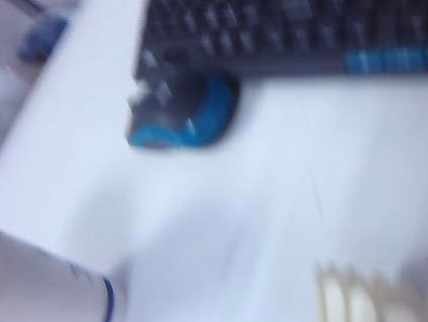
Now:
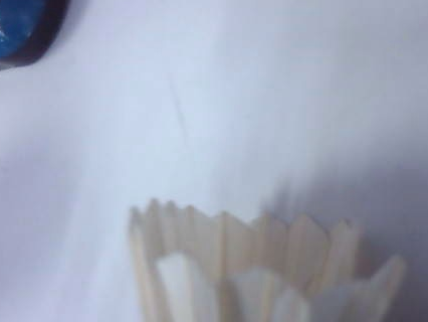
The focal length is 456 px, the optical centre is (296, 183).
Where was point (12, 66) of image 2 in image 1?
[193, 151]
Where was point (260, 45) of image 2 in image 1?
[376, 168]
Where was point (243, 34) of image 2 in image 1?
[365, 158]
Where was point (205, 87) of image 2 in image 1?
[336, 188]
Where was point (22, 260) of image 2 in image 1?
[195, 285]
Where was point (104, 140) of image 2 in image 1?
[262, 212]
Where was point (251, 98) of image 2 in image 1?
[368, 200]
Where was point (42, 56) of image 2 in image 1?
[216, 148]
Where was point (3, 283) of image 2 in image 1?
[179, 299]
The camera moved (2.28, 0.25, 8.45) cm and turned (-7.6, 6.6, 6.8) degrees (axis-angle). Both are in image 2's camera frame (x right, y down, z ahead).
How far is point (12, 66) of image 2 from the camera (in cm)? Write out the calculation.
Same point in image 1: (193, 151)
Lens distortion: small
With the camera's turn undone = (193, 151) rotated by (7.6, -6.6, -6.8) degrees = (127, 104)
Shift in x = 127 - 12 = 115 px
Pixels from centre = 127 - 296 = -169 px
Depth = (focal length * move right - pixels from centre * move ahead) / shift = (456 * 2.28 - (-169) * 8.45) / 115 = (1039.68 - (-1428.05)) / 115 = 2467.73 / 115 = 21.5 cm
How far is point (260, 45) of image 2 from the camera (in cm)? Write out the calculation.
Same point in image 1: (376, 168)
Lens distortion: small
With the camera's turn undone = (376, 168) rotated by (7.6, -6.6, -6.8) degrees = (318, 101)
Shift in x = 318 - 260 = 58 px
Pixels from centre = 318 - 296 = 22 px
Depth = (focal length * move right - pixels from centre * move ahead) / shift = (456 * 2.28 - 22 * 8.45) / 58 = (1039.68 - 185.9) / 58 = 853.78 / 58 = 14.7 cm
